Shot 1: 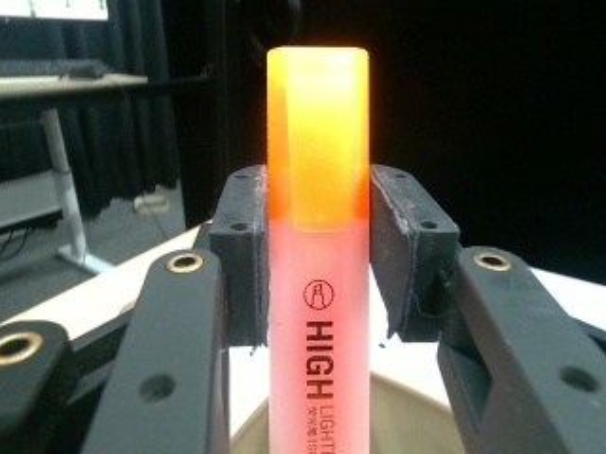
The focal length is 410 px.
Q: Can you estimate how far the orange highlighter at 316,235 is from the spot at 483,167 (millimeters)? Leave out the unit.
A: 1002
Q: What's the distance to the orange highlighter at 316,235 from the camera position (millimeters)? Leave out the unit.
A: 95
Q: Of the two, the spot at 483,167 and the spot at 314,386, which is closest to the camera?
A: spot at 314,386
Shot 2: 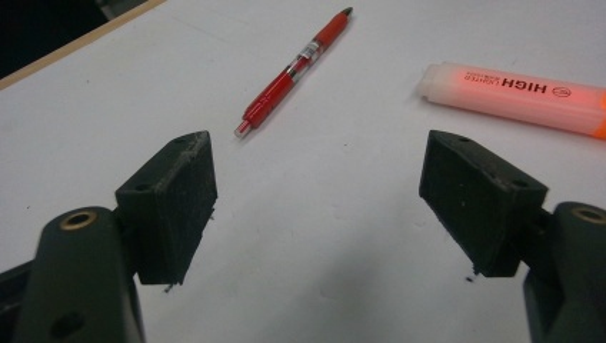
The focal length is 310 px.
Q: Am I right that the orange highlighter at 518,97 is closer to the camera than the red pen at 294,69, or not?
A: Yes.
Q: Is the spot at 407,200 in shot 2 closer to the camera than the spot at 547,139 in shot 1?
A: Yes.
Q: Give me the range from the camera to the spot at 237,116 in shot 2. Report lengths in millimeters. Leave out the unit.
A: 207
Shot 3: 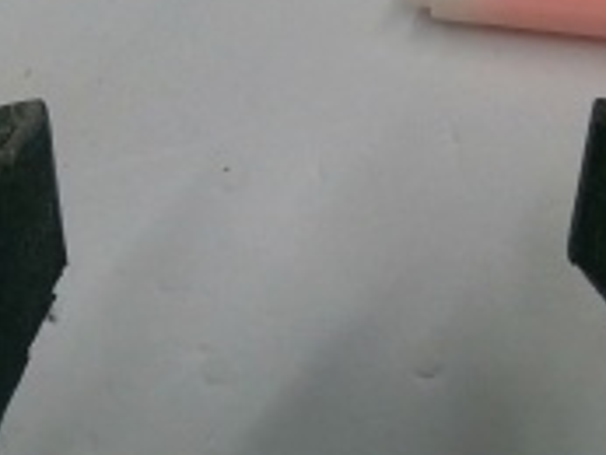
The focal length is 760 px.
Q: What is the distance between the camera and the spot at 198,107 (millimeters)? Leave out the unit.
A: 166
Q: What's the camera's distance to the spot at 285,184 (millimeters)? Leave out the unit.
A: 150
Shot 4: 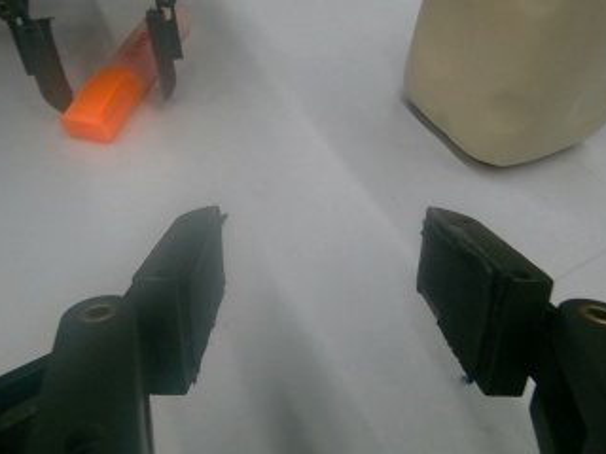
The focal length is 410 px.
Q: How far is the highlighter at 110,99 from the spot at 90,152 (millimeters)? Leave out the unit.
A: 29
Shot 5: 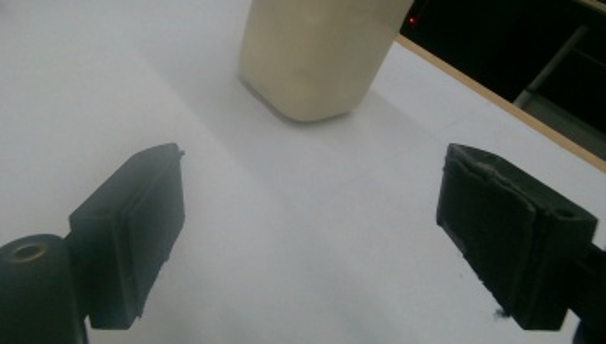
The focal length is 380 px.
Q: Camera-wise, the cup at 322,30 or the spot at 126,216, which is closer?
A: spot at 126,216
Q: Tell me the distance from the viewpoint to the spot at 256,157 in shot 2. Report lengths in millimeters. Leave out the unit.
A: 181
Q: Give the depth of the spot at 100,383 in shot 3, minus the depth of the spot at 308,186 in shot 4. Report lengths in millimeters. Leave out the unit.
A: -49
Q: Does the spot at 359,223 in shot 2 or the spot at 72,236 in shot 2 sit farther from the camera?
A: spot at 359,223 in shot 2
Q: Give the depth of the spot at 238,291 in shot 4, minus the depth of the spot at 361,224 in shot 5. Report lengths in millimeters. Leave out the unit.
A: -64
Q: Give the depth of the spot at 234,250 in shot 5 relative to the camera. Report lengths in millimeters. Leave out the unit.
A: 174
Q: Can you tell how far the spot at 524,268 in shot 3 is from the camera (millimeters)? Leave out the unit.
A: 129
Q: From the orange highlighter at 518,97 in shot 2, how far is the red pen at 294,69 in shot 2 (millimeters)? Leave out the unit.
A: 131
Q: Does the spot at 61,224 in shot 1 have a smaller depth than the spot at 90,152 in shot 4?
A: No.
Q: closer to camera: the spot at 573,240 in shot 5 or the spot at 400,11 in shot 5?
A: spot at 573,240 in shot 5
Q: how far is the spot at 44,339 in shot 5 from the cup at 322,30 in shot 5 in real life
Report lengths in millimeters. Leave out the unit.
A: 200
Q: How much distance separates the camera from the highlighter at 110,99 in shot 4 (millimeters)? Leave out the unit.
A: 196
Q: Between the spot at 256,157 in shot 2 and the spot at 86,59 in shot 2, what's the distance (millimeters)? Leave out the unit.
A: 256
